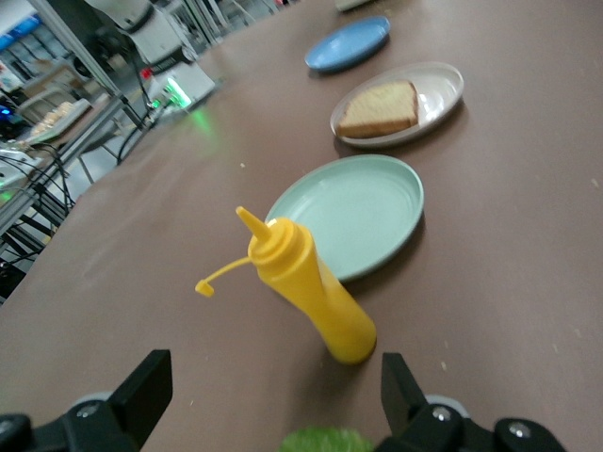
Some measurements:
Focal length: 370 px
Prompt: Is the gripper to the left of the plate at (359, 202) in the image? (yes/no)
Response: Yes.

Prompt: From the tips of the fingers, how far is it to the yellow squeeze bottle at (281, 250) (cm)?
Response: From the end effector fingertips to the yellow squeeze bottle at (281, 250) it is 7.7 centimetres.

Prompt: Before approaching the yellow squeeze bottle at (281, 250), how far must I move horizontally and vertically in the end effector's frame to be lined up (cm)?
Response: To center the yellow squeeze bottle at (281, 250) on the tool axis, the gripper moves 0.3 centimetres left and 3.9 centimetres up.

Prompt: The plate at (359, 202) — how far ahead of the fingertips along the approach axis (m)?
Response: The forward distance from the fingertips along the gripper's axis to the plate at (359, 202) is 0.292 metres.

